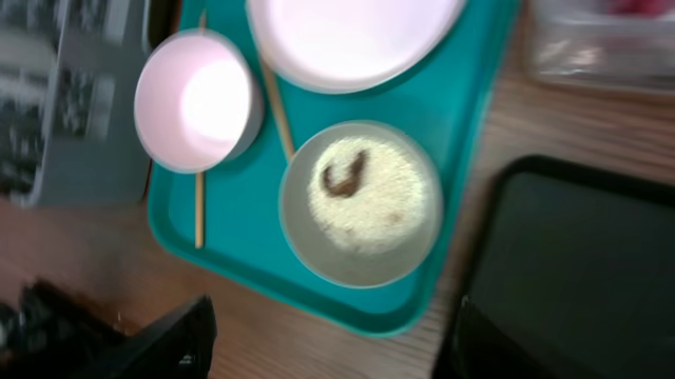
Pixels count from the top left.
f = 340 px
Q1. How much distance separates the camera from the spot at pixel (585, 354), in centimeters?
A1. about 23.4 cm

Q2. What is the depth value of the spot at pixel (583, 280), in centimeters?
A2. about 23.3 cm

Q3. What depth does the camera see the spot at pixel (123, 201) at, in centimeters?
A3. about 37.4 cm

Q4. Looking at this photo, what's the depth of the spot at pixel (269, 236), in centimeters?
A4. about 32.6 cm

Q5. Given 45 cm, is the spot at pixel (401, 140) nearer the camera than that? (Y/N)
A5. Y

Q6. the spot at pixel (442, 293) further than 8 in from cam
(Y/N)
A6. Y

